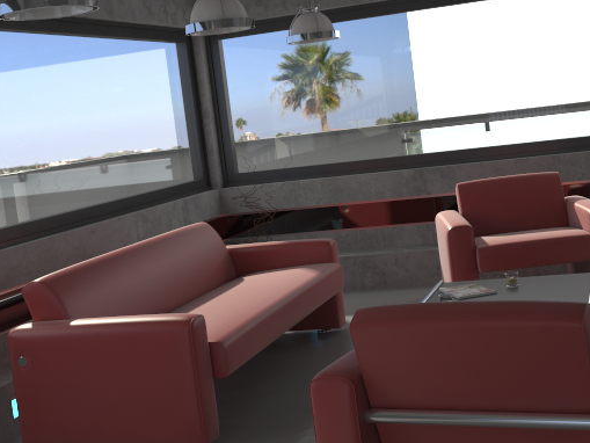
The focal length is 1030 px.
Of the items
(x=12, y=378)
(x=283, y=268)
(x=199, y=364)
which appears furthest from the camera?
(x=283, y=268)

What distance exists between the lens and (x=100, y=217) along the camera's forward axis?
759 centimetres

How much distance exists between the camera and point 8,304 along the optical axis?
20.7 feet

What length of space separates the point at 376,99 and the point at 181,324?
4721 mm

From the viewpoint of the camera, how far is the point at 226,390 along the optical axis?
614 centimetres

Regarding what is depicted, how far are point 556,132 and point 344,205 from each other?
196 cm

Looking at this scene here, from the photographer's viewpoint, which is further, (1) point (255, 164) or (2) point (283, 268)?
(1) point (255, 164)

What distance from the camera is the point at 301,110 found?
9422 mm

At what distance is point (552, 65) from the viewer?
868 centimetres

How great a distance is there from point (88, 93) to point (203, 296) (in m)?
2.05

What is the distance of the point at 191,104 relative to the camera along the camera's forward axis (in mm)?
9415

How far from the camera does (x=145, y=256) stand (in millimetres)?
6322

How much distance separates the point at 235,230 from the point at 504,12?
3.12 meters

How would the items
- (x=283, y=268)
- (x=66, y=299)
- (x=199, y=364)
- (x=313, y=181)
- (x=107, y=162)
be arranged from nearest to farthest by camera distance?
(x=199, y=364) < (x=66, y=299) < (x=283, y=268) < (x=107, y=162) < (x=313, y=181)

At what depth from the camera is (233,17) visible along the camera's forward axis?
5549 mm

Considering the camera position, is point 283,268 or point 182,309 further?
point 283,268

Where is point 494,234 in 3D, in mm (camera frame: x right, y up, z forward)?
(1493, -99, 7680)

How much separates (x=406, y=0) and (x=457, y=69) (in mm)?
746

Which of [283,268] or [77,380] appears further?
[283,268]

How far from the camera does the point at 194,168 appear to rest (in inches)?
371

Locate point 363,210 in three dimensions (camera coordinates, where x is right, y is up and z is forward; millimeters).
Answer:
(612, 100, 9174)

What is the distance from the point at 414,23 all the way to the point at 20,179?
3898 millimetres

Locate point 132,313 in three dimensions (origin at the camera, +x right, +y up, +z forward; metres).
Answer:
(-0.92, -0.52, 5.90)
